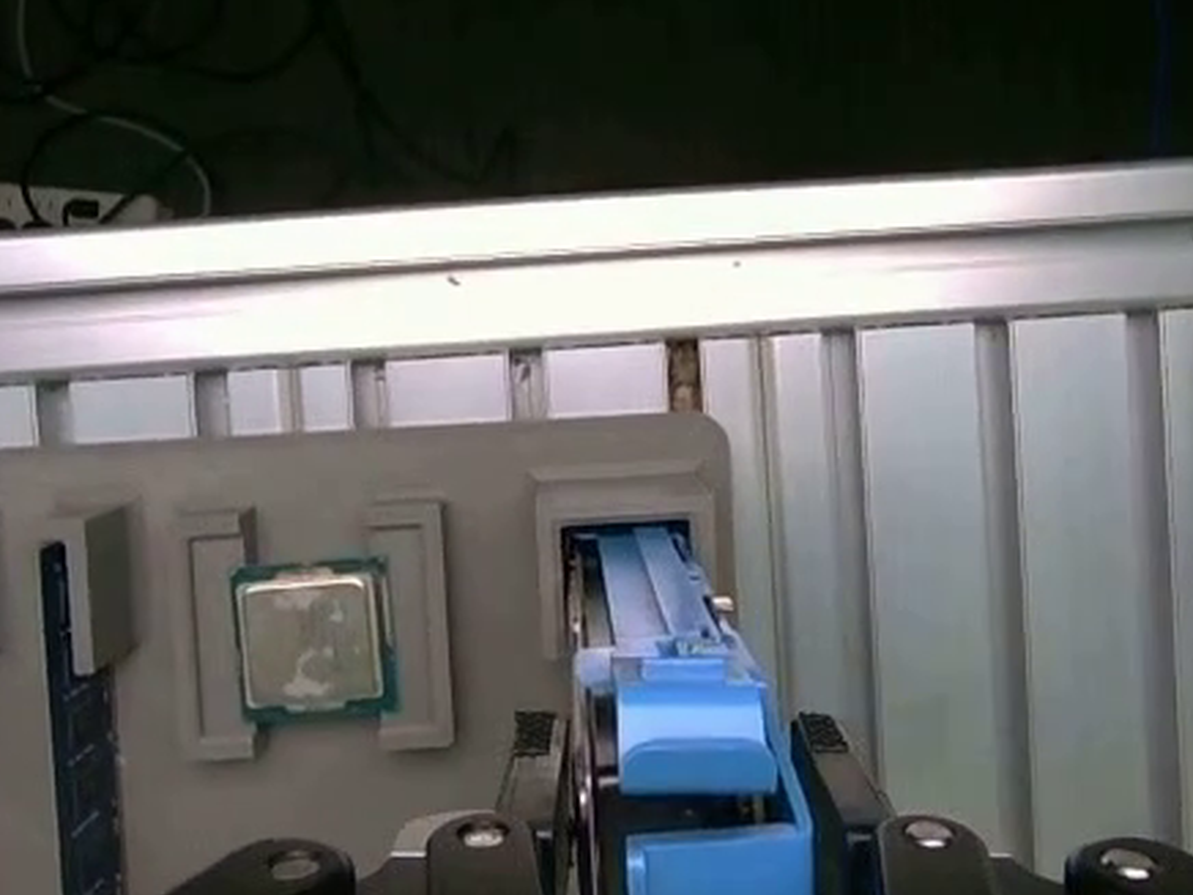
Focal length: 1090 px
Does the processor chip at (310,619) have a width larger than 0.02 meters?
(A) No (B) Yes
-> (B)
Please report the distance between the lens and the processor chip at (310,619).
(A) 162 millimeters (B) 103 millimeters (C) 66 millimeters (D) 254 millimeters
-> (D)
